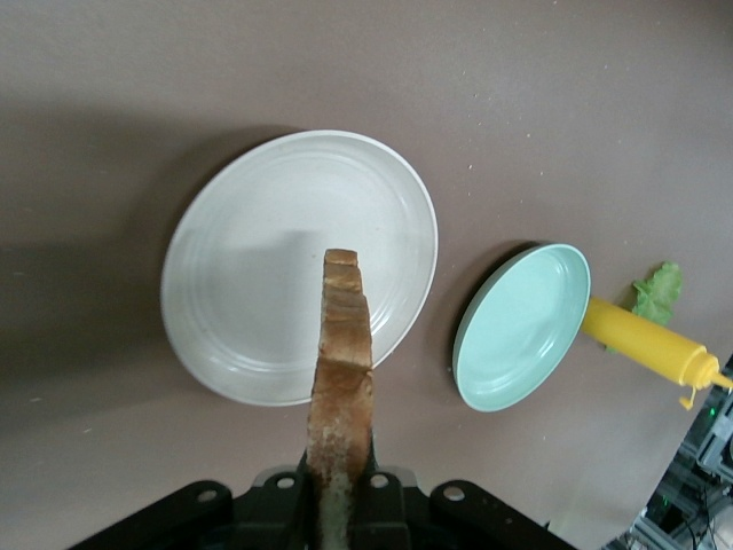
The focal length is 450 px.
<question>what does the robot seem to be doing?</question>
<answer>it seems to be moving a slice of bread over to the white plate, maybe to make a sandwich.</answer>
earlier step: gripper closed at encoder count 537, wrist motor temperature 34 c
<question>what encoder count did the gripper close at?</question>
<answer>encoder count 537</answer>
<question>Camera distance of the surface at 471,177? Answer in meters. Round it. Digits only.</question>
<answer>0.38</answer>
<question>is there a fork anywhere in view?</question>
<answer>no, there's no fork in view.</answer>
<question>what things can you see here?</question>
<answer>there's a white plate, a mint green dish, a slice of bread in a black gripper, a yellow squeeze bottle and a green leaf on a brownish-grey surface.</answer>
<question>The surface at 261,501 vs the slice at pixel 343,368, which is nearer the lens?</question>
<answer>surface at 261,501</answer>
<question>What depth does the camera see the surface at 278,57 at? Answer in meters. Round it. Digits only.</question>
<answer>0.26</answer>
